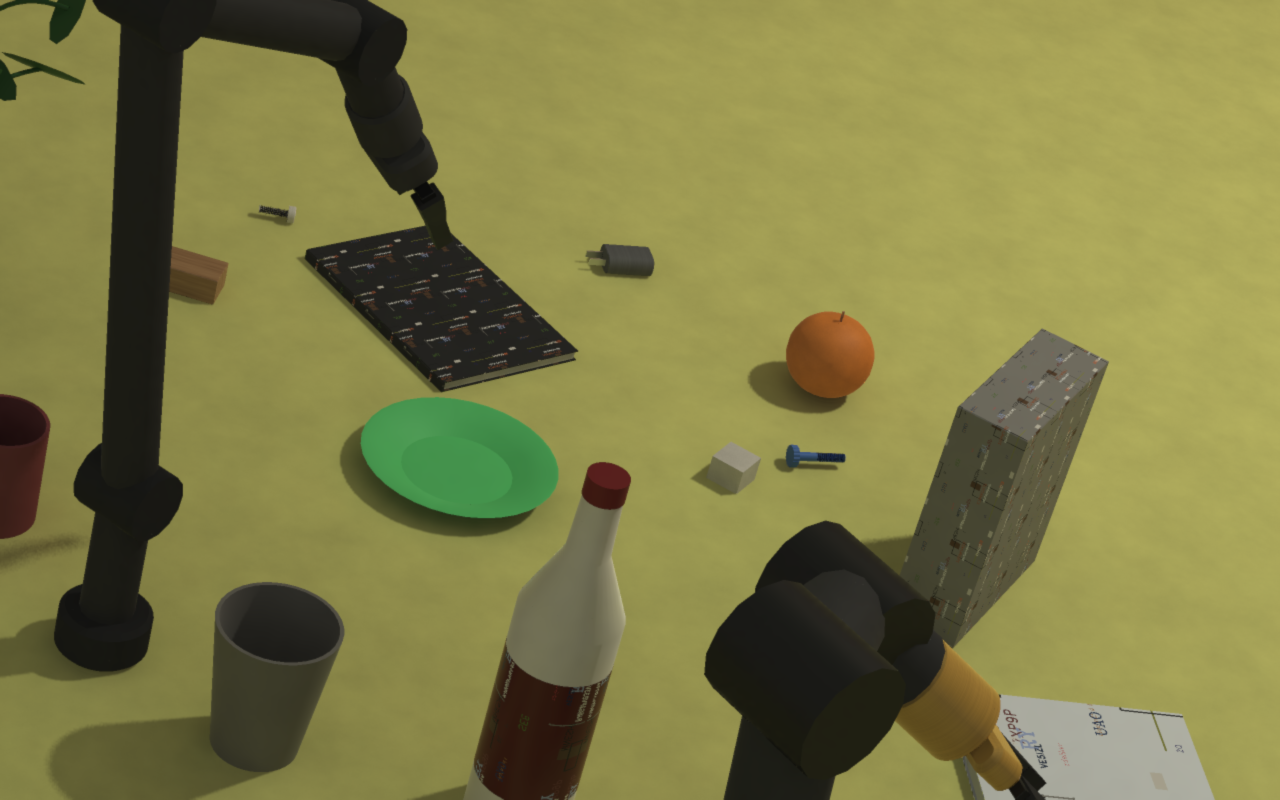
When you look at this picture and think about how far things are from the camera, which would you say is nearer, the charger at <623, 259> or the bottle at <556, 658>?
the bottle

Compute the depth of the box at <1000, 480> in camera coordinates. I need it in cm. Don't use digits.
two hundred fifty-four centimetres

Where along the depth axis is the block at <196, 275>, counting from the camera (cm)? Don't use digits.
two hundred seventy-eight centimetres

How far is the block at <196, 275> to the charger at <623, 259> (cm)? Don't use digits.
forty-one centimetres

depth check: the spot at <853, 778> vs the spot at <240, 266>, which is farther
the spot at <240, 266>

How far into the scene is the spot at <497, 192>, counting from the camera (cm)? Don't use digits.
three hundred five centimetres

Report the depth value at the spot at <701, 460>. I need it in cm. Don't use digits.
two hundred seventy-seven centimetres

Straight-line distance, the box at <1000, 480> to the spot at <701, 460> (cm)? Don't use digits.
thirty-two centimetres

